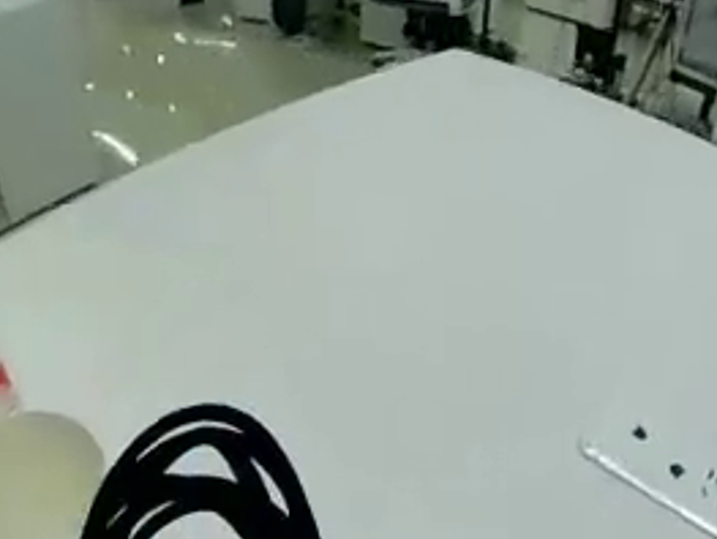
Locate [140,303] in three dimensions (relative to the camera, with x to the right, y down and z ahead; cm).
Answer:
(-14.8, 2.2, 37.4)

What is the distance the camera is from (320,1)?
328.0 centimetres

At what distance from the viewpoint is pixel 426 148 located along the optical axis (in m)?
0.58

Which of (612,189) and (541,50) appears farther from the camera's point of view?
(541,50)

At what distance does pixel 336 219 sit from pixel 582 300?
0.20 m

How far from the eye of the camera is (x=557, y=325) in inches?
14.90

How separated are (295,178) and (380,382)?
9.76 inches

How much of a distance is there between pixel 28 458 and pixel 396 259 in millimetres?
296

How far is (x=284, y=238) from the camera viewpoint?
0.44 meters

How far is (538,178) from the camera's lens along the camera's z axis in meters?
0.55

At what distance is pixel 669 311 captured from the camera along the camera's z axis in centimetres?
40.0

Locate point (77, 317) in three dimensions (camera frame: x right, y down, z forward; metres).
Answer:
(-0.191, 0.030, 0.360)

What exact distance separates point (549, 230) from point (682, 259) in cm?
13.0

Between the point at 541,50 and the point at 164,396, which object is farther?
the point at 541,50

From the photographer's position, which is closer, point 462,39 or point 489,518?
point 489,518

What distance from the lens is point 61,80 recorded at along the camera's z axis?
5.372 ft

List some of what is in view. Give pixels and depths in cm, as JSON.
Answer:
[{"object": "white worktop", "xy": [508, 336], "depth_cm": 36.8}]

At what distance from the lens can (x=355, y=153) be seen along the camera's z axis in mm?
565
